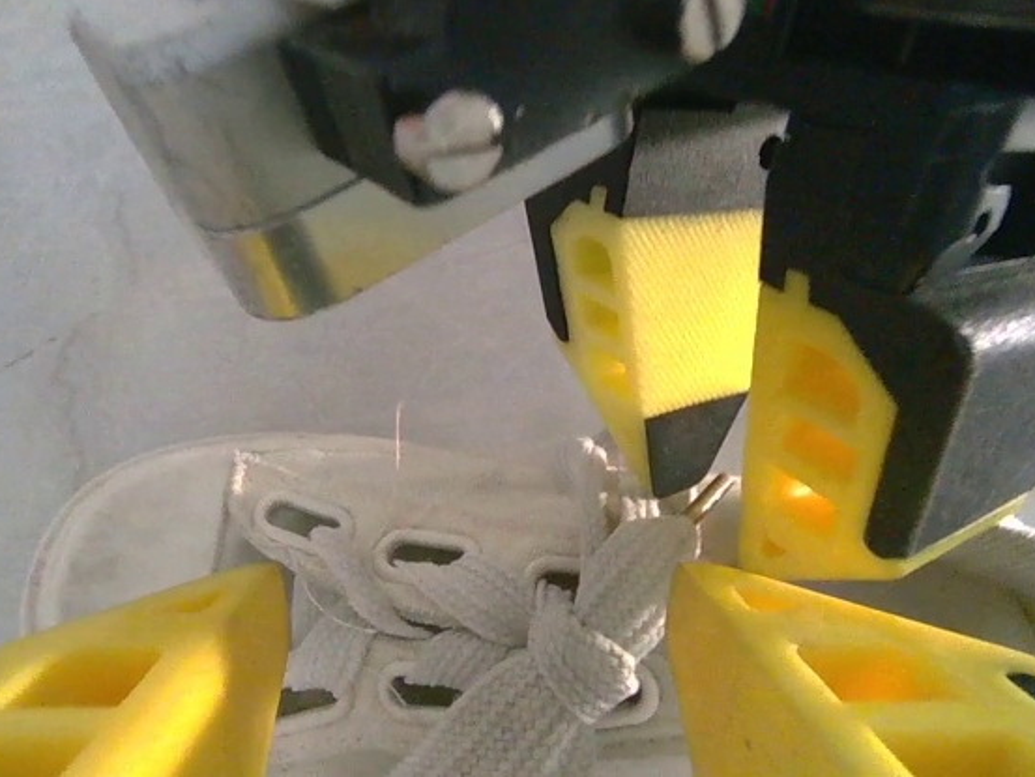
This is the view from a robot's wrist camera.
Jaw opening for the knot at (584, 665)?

The knot at (584, 665) is roughly 1 cm across.

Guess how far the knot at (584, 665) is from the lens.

The z-distance from the camera to the knot at (584, 665) is 11 cm.

